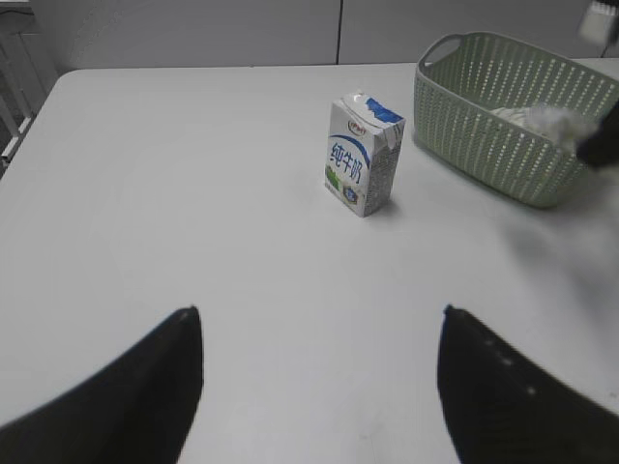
need to line the fingers up with the basket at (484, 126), which way, left or right? Right.
Along the approach direction, how far must the gripper still advance to reach the basket? 15 inches.
